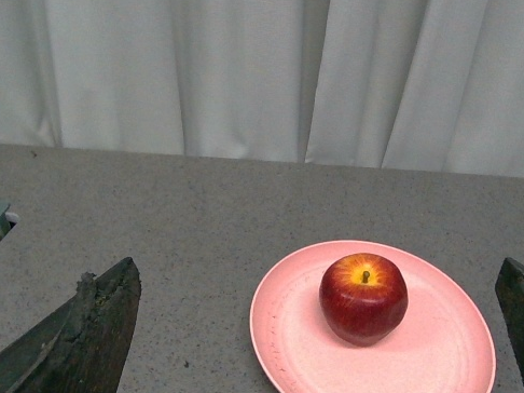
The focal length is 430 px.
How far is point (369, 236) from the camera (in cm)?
55.5
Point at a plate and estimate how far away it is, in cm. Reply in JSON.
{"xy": [410, 389], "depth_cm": 37.2}
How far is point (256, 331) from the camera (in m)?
0.392
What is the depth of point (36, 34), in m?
0.631
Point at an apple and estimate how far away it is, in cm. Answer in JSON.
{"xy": [362, 294], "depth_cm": 37.3}
